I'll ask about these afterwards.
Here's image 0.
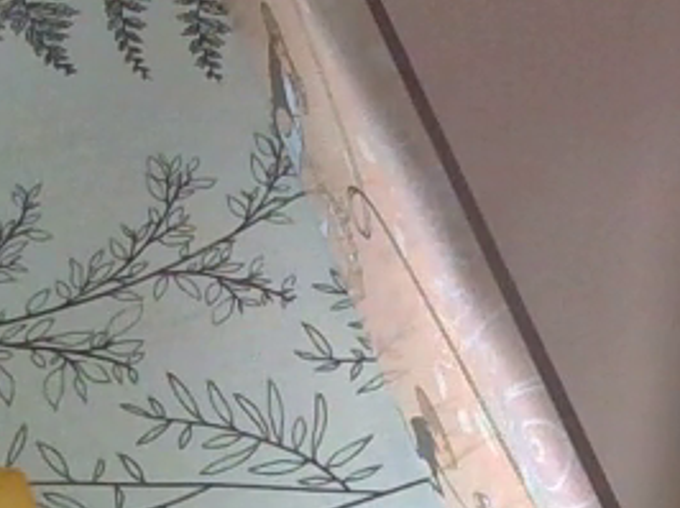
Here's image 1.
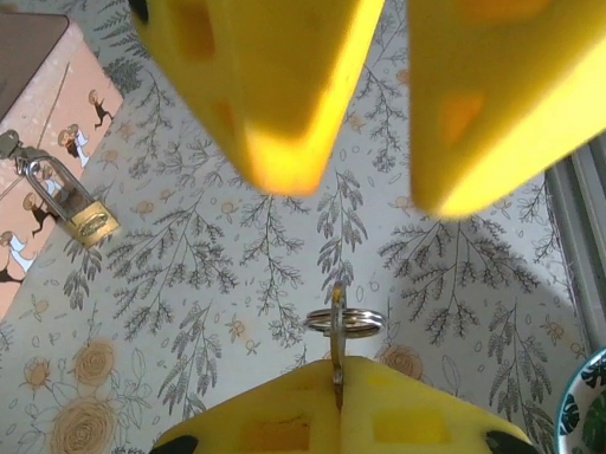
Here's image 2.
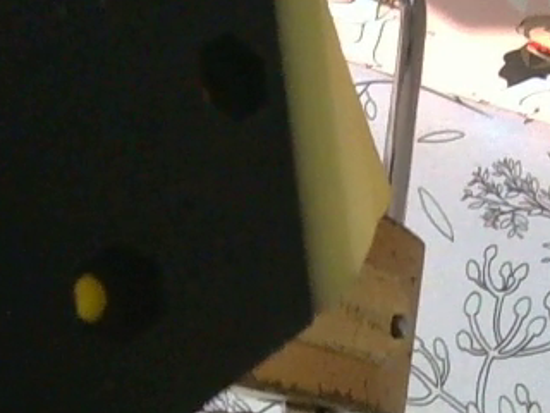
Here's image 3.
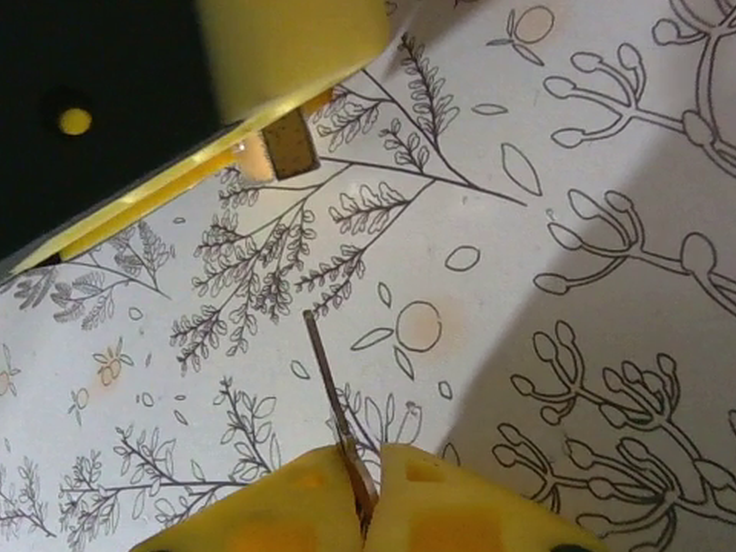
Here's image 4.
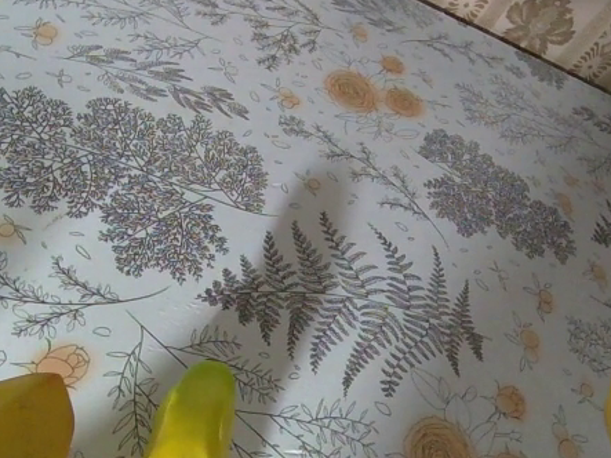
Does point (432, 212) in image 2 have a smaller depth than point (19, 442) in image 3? yes
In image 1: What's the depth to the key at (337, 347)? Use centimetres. 8.2
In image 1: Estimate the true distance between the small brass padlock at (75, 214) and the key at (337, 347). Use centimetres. 31.8
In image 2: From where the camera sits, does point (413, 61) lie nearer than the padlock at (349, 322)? no
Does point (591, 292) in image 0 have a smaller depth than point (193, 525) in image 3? no
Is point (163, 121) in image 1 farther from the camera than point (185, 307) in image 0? yes
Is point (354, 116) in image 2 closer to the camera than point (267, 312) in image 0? yes
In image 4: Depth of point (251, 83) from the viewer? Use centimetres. 34.4
